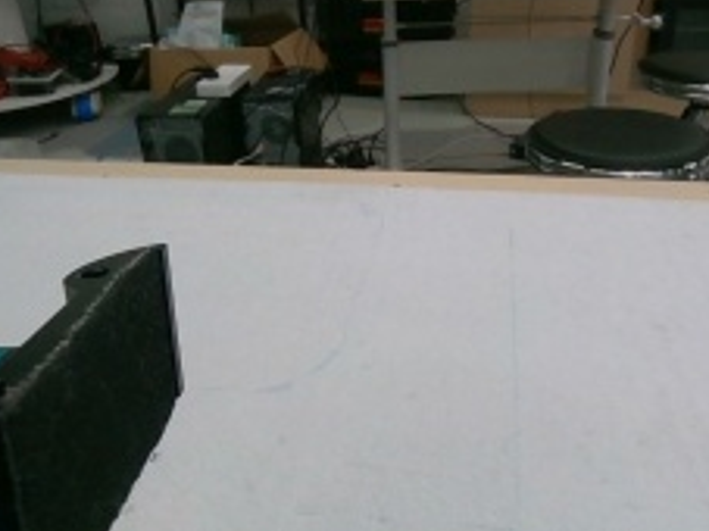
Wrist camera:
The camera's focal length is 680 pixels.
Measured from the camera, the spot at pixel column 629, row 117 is one hundred twenty-three centimetres away.
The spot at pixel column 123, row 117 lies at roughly two hundred ninety centimetres from the camera.
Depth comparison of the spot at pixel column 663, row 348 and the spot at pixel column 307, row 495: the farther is the spot at pixel column 663, row 348.
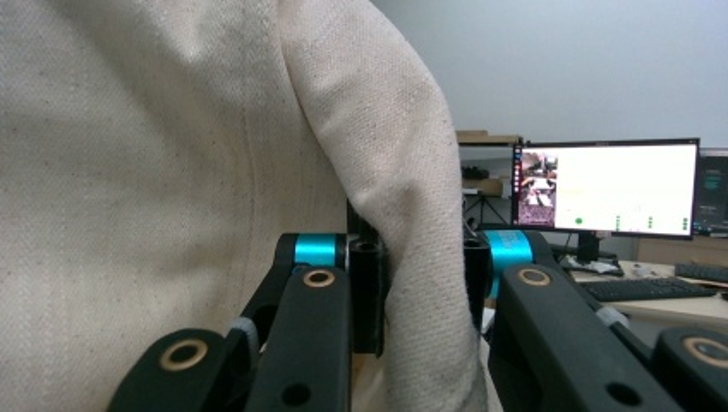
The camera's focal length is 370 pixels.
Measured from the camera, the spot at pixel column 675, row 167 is one hundred thirty-five centimetres away.
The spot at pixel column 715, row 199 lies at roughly one hundred thirty-seven centimetres from the camera.
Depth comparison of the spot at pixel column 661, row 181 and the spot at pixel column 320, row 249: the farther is the spot at pixel column 661, row 181.
